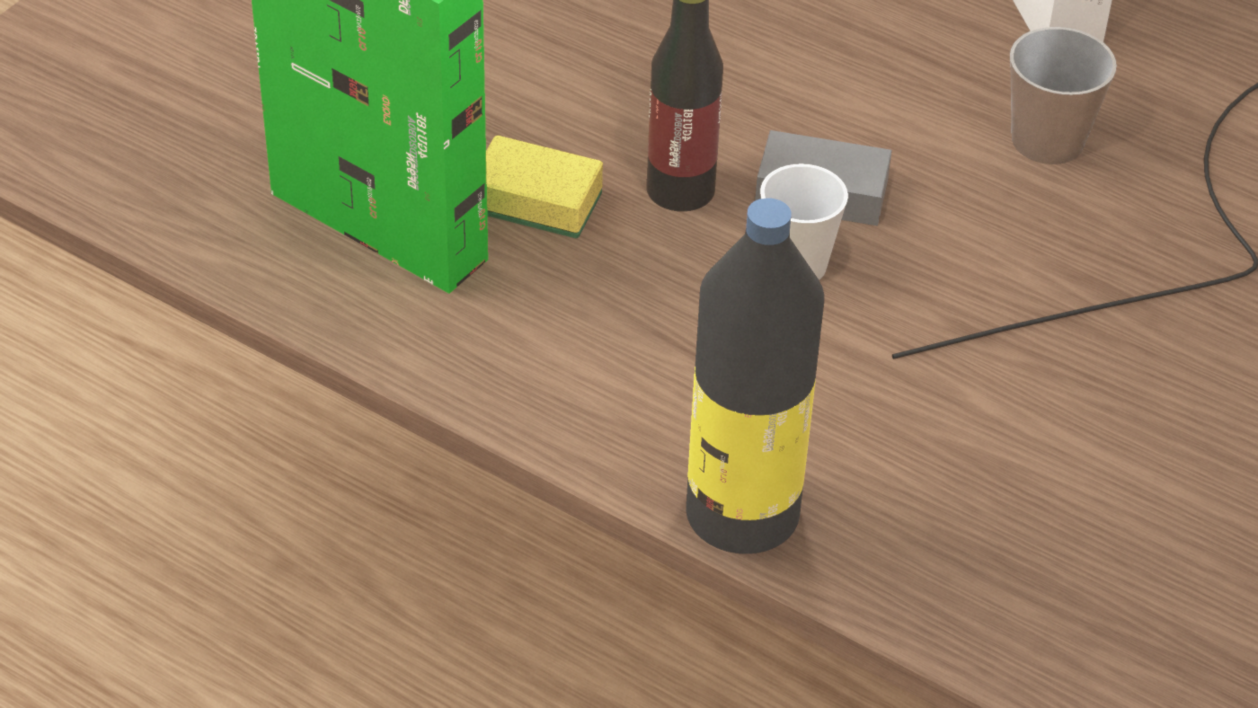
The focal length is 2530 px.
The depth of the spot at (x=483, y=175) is 2.06 meters.
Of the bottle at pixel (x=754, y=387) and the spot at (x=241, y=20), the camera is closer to the bottle at pixel (x=754, y=387).
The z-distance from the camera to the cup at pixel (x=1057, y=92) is 2.16 meters.
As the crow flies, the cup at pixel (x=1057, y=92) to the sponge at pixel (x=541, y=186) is 0.45 meters.
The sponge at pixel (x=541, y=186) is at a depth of 2.14 meters.
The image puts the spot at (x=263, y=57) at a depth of 2.06 meters.
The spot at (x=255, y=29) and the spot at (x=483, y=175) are 0.22 meters apart.
